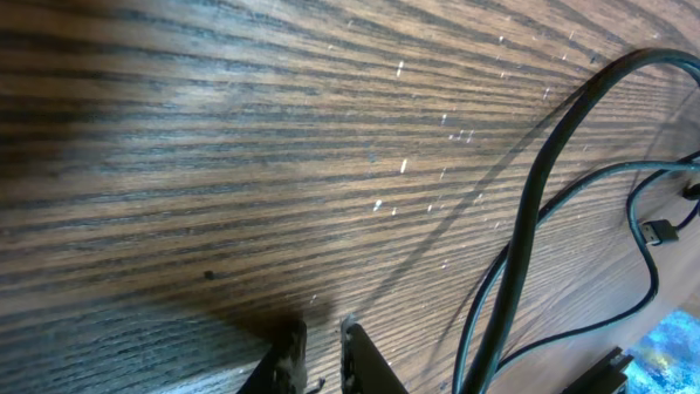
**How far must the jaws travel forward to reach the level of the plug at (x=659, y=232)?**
14.2 cm.

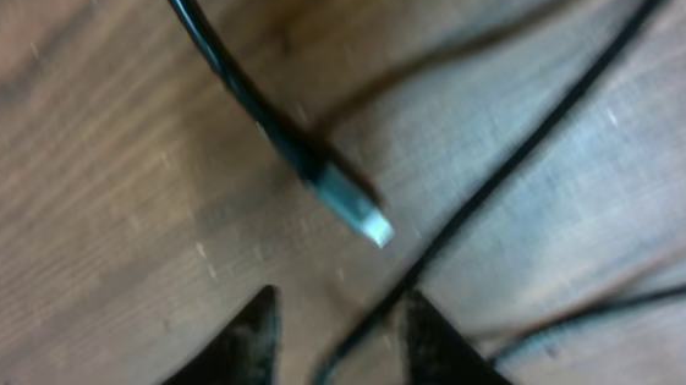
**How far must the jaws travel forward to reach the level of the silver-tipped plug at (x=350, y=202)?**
3.2 cm.

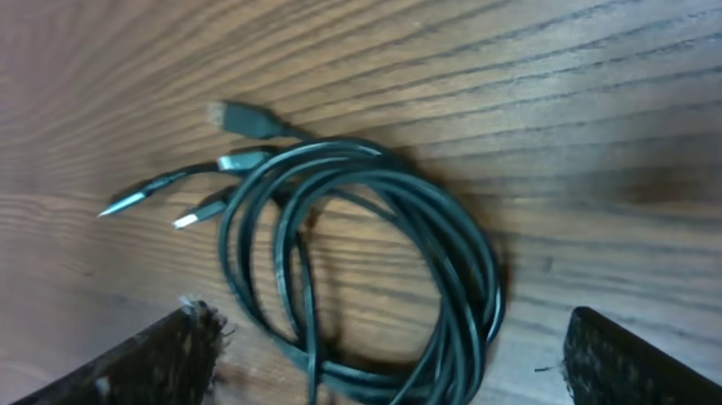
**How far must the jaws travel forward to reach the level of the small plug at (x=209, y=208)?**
10.9 cm.

